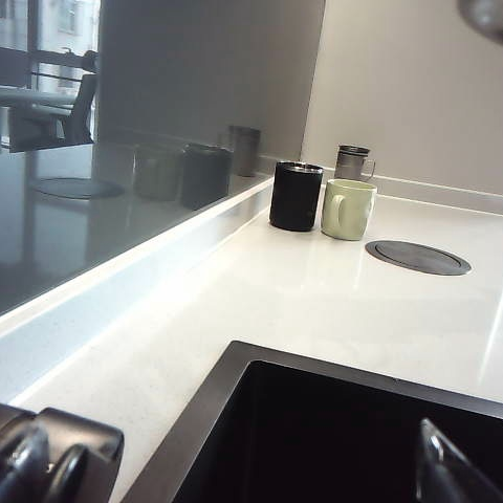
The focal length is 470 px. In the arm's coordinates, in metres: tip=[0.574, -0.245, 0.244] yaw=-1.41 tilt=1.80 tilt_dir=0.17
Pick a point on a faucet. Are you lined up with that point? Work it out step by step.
Faucet: at (74, 455)
Where the gripper would land if lowered straight down: below the image
Gap right in the image ≈ -0.052 m
Gap up in the image ≈ 0.047 m
Image right, in the arm's axes = (cos(yaw), sin(yaw)) = (cos(-1.41), sin(-1.41)) = (0.160, -0.987)
Image up, in the arm's axes = (-sin(yaw), cos(yaw)) = (0.987, 0.160)
Move = gap right * image right + gap up * image up = -0.052 * (0.160, -0.987) + 0.047 * (0.987, 0.160) = (0.038, 0.059) m
Goal = tip + move = (0.574, -0.245) + (0.038, 0.059) = (0.612, -0.186) m
Distance to move = sqrt(0.038^2 + 0.059^2) = 0.070 m
Lined up (within 0.02 m)? 0.070 >= 0.02, so no
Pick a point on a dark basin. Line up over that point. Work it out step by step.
Dark basin: at (280, 427)
Where the gripper would land if lowered straight down: below the image
Gap right in the image ≈ 0.020 m
Gap up in the image ≈ 0.261 m
Image right, in the arm's axes = (cos(yaw), sin(yaw)) = (cos(-1.41), sin(-1.41)) = (0.160, -0.987)
Image up, in the arm's axes = (-sin(yaw), cos(yaw)) = (0.987, 0.160)
Move = gap right * image right + gap up * image up = 0.020 * (0.160, -0.987) + 0.261 * (0.987, 0.160) = (0.261, 0.022) m
Goal = tip + move = (0.574, -0.245) + (0.261, 0.022) = (0.835, -0.223) m
Distance to move = sqrt(0.261^2 + 0.022^2) = 0.262 m
Already lined up (within 0.02 m)? 0.262 >= 0.02, so no
